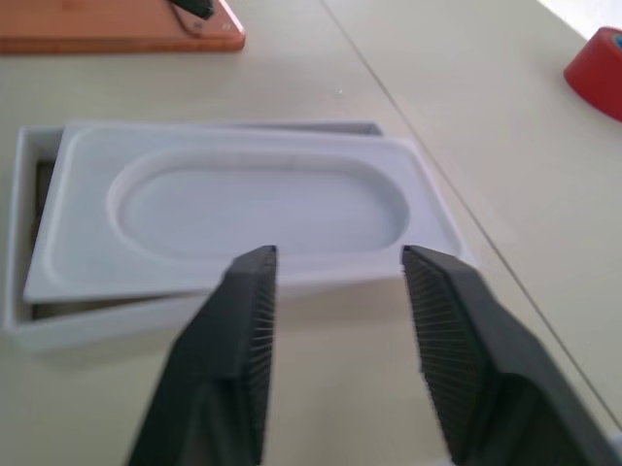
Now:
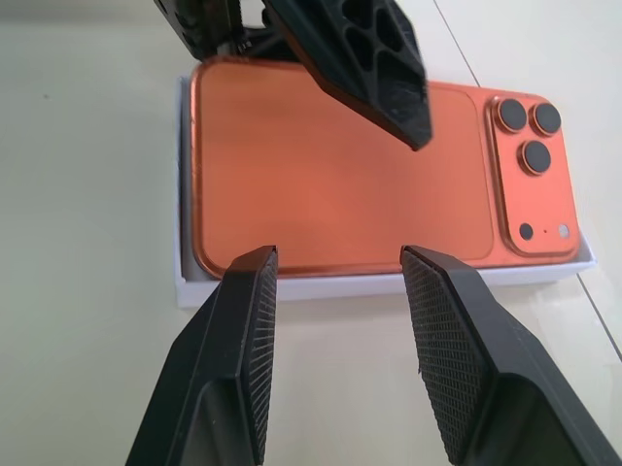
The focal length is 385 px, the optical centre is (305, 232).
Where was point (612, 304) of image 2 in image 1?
[485, 212]
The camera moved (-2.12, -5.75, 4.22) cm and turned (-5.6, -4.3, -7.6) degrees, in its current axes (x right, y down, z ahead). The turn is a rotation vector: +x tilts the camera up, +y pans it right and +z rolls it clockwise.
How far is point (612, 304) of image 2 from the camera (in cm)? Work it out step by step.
Same point in image 1: (485, 212)
Lens distortion: small
Without the rotation = (485, 212) rotated by (5.6, 4.3, 7.6) degrees = (527, 200)
Parallax in y = 200 − 304 = -104 px
Pixels from centre = 200 − 232 = -32 px
Depth = (focal length × move down − pixels from centre × move ahead) / parallax = (385 × (-5.75) − (-32) × 4.22) / (-104) = (-2213.75 − (-135.04)) / (-104) = -2078.71 / (-104) = 20.0 cm
